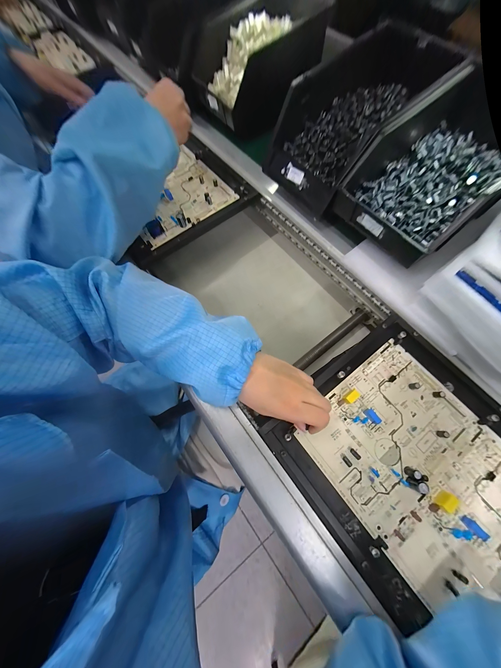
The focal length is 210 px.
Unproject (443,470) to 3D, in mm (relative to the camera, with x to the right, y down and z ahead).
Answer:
(231, 164, 253)

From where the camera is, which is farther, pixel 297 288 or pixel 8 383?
pixel 297 288

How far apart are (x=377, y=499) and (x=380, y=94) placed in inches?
22.44

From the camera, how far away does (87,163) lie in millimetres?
247

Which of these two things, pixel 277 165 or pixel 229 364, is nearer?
pixel 229 364

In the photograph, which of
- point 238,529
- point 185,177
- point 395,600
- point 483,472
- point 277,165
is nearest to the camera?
point 395,600

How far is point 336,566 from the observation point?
0.728 feet

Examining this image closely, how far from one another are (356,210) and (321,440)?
12.03 inches

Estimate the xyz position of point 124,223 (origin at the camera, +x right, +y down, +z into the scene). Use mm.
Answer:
(-191, -168, 321)

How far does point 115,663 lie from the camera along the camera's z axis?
134 millimetres

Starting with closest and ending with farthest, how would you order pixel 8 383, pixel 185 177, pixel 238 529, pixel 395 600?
pixel 8 383 → pixel 395 600 → pixel 185 177 → pixel 238 529

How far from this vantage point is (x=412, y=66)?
30.1 cm

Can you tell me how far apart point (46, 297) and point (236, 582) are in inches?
41.59

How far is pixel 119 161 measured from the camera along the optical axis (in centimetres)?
25.8

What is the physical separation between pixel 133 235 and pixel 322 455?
42.9 centimetres

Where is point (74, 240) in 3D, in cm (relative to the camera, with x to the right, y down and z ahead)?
(-22.1, -11.8, 26.5)

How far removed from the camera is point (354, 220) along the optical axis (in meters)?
0.295

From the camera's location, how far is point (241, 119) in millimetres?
380

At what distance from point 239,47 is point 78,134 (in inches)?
13.75

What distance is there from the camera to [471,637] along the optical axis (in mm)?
152

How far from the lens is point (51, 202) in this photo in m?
0.245

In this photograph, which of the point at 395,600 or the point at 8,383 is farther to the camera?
the point at 395,600

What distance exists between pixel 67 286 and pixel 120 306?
0.048 metres
